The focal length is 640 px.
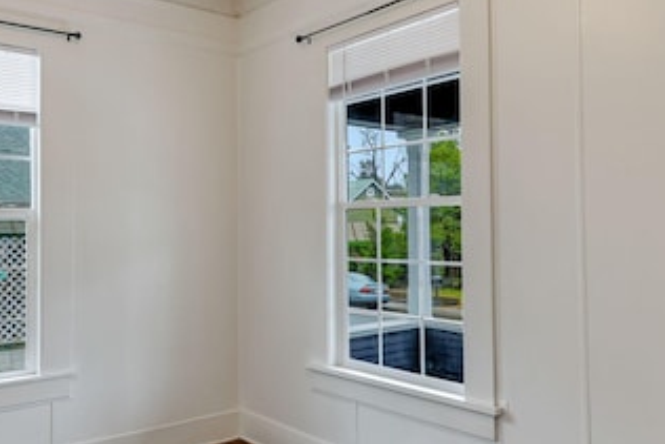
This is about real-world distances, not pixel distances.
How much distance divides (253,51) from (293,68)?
1.49 ft

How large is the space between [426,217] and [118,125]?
184 cm

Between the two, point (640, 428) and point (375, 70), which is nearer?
point (640, 428)

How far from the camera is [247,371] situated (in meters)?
4.13

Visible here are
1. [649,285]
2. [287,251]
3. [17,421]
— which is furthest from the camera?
[287,251]

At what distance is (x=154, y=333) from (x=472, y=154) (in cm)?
215

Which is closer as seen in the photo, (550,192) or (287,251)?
(550,192)

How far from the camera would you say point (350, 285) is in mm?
3562

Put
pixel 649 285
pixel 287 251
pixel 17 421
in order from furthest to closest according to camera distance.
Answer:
pixel 287 251 > pixel 17 421 > pixel 649 285

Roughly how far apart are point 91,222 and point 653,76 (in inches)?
110

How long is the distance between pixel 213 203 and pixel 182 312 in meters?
0.72

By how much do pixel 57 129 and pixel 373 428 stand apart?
7.57 feet

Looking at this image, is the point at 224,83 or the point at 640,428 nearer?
the point at 640,428

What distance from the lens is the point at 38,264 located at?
3.32 metres

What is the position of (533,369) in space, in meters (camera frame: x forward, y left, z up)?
(2.62, -0.79, -0.59)

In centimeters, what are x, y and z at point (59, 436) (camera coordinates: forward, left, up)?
(339, 149, -117)

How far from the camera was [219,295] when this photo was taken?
4098 millimetres

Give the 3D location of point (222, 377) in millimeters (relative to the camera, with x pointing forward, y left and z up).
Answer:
(4094, 722, -1005)

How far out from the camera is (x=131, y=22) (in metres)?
3.71

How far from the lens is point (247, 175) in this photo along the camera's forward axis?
4.14 meters

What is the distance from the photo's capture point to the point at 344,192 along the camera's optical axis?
357cm

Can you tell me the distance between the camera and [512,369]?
2687 mm

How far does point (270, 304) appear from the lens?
13.0ft
